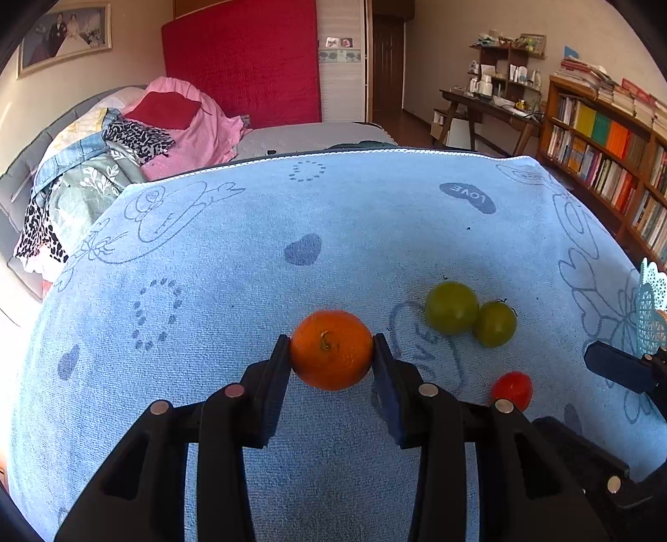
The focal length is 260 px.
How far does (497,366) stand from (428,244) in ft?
0.388

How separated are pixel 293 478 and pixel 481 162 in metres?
0.486

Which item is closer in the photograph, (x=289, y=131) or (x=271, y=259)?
(x=271, y=259)

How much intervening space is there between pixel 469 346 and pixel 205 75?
3.293m

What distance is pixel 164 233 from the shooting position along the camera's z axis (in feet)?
0.751

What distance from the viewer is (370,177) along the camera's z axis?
31.2 centimetres

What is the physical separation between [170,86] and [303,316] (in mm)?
2106

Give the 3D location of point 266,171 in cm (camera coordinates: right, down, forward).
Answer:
(-9.3, -13.9, 33.3)

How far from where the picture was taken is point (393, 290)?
181 millimetres

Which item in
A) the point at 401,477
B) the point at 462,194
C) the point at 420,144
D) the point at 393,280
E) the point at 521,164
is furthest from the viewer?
the point at 420,144

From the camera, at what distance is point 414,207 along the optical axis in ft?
0.844

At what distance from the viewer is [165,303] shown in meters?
0.169

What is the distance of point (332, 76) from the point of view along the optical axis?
2.449m

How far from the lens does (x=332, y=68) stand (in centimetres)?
238.8

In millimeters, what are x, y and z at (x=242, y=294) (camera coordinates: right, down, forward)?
(-65, 17, 178)

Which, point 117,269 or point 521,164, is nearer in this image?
point 117,269

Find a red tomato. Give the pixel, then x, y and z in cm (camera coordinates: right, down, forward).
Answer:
[511,389], at (9.7, 6.4, 10.5)

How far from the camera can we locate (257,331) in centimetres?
15.7
